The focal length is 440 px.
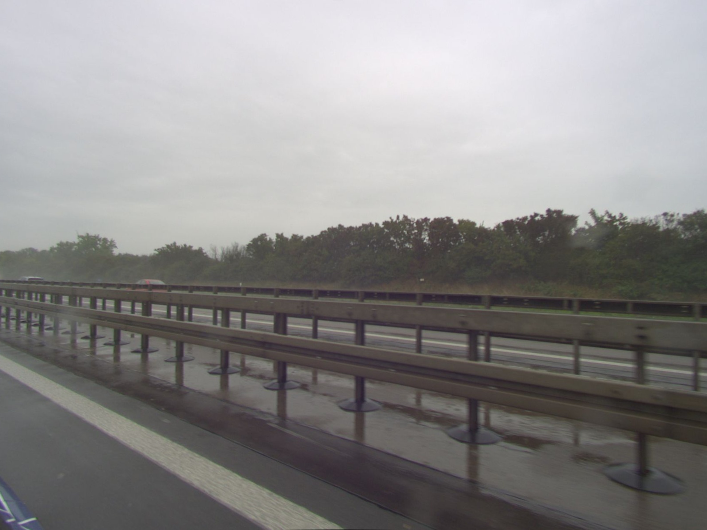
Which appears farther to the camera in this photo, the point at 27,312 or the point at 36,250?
the point at 27,312

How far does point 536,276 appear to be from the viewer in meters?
28.1

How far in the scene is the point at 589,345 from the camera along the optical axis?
129 inches

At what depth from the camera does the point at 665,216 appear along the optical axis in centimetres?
2486

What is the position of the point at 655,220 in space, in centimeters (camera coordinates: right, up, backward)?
(1691, 242, -2514)

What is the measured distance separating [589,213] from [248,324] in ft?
83.9

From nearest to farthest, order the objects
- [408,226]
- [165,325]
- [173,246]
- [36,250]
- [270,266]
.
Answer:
1. [36,250]
2. [165,325]
3. [408,226]
4. [270,266]
5. [173,246]

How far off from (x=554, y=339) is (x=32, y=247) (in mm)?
3877

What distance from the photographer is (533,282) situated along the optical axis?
1106 inches

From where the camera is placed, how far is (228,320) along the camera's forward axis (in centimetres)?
1531

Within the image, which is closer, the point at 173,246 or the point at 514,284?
the point at 514,284

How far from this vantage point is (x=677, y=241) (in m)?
24.4

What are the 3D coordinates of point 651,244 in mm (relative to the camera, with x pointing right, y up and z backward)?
(16424, 1104, -24784)

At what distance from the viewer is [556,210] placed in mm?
29746

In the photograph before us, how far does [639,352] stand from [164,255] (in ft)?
203

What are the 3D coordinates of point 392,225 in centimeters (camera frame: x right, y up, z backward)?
(313, 308, -3575)

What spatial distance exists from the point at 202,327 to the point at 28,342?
4.34 metres

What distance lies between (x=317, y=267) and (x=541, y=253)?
62.4 ft

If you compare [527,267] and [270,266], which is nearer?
[527,267]

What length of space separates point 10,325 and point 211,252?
40235mm

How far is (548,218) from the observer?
95.6 ft

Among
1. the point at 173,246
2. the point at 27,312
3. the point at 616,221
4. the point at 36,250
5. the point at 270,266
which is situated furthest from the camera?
the point at 173,246

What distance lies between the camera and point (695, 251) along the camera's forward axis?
2362 cm
